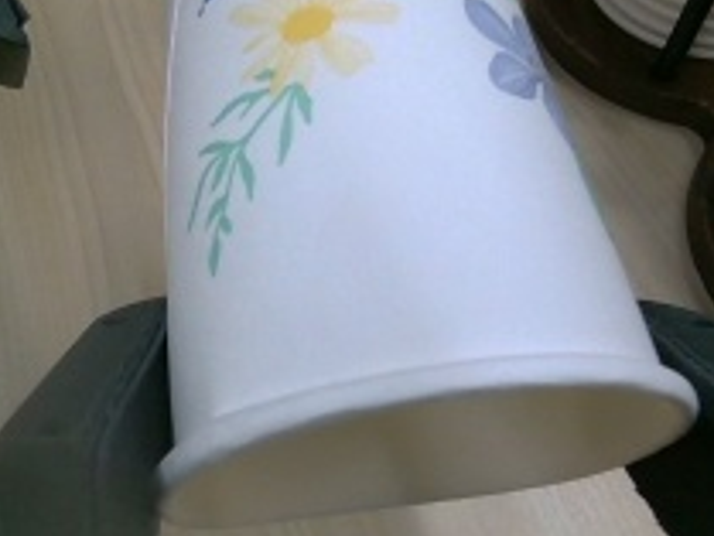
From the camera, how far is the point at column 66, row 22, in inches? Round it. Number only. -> 10
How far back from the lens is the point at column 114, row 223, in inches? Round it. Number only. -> 8
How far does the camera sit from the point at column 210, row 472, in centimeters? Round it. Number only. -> 6
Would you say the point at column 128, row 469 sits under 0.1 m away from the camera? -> Yes.
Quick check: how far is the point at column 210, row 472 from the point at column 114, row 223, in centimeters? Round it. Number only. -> 16
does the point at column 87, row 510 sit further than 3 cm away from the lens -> Yes.
